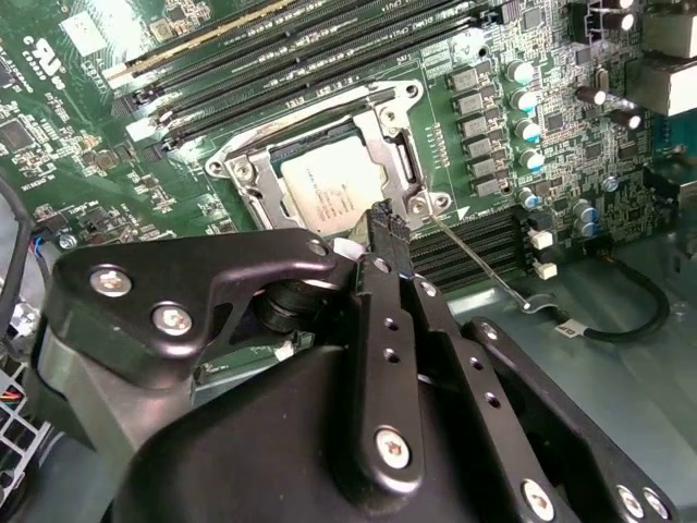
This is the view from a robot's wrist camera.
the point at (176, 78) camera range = 17.4 cm.
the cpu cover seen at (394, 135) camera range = 19.3 cm.
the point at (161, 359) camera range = 6.5 cm.
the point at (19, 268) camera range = 18.4 cm.
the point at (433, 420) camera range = 8.3 cm.
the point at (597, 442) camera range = 9.0 cm.
